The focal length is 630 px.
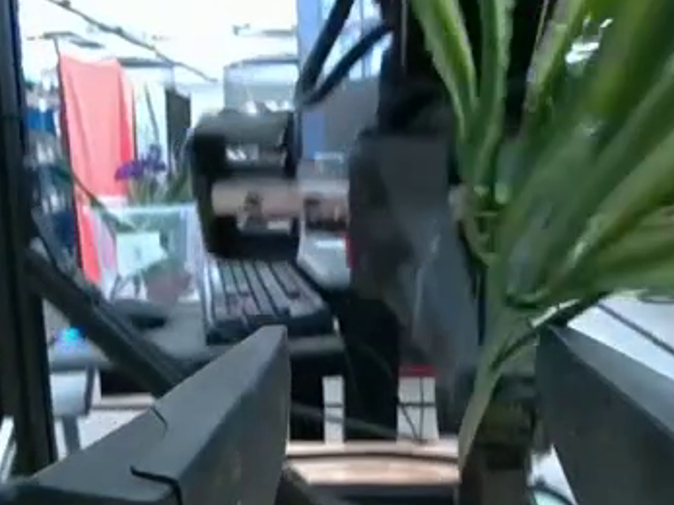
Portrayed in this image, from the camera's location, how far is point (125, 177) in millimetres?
1155

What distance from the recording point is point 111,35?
4603 mm

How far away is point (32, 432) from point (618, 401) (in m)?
0.49

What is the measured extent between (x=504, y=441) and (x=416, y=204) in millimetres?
329

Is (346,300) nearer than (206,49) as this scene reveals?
Yes

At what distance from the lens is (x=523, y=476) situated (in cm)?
46.7

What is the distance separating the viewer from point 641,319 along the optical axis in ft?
13.87

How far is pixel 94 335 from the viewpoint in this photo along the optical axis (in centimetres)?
46.7

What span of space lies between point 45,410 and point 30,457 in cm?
3.7

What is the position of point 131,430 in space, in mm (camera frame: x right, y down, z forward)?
(-22, 19, 69)

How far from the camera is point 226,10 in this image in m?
4.57

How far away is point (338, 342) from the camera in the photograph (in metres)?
0.81

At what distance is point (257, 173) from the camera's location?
0.22m

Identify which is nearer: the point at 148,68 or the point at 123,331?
the point at 123,331

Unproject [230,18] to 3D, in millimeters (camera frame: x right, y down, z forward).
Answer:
(-777, -1711, 4597)

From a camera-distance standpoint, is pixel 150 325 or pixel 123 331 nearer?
pixel 123 331
